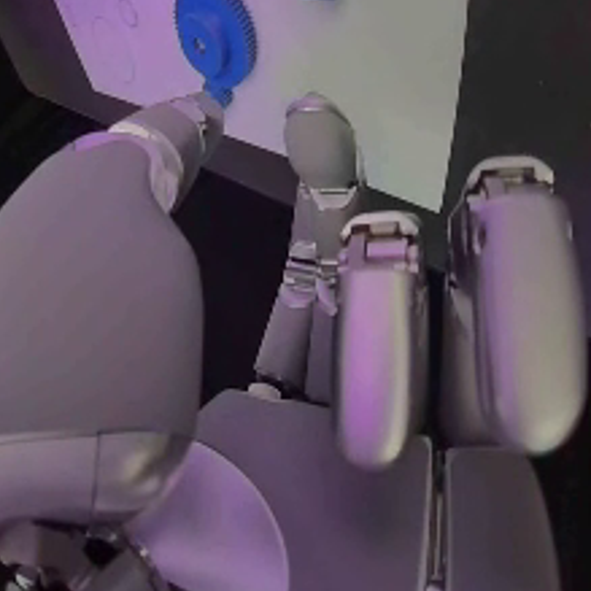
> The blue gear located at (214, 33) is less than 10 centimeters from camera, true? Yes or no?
No
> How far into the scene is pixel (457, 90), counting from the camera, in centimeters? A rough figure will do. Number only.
15
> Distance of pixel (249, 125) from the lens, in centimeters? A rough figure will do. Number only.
25
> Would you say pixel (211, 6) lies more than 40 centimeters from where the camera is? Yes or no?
No
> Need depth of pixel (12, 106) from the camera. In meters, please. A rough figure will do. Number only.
0.84
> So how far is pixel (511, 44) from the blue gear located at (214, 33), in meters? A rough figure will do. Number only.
0.15
